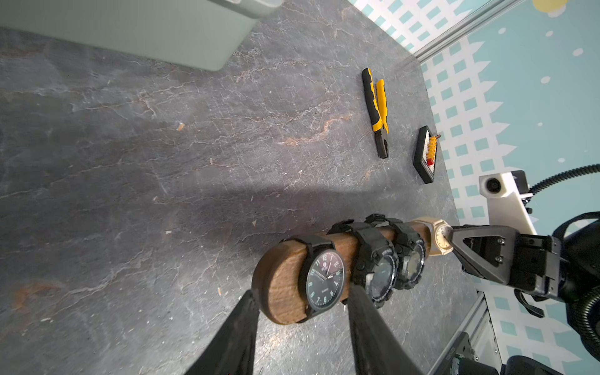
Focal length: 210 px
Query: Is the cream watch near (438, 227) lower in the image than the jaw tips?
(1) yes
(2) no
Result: (2)
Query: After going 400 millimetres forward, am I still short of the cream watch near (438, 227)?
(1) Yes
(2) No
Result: (2)
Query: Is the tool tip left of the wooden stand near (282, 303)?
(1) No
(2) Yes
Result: (1)
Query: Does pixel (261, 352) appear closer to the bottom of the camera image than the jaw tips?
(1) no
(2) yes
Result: (2)
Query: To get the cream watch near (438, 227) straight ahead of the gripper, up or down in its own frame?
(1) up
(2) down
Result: (2)
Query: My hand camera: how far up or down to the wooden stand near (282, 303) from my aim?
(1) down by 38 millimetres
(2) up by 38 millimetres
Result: (1)
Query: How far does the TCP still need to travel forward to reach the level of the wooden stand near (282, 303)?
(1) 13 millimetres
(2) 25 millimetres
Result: (2)
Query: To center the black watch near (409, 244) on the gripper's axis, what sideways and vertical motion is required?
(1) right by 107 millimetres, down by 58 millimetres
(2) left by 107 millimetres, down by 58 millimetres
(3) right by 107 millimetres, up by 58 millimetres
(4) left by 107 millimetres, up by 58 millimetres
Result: (1)
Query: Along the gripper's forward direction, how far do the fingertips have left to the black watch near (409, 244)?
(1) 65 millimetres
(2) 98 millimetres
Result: (2)
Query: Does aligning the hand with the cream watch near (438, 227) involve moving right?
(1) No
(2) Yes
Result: (2)
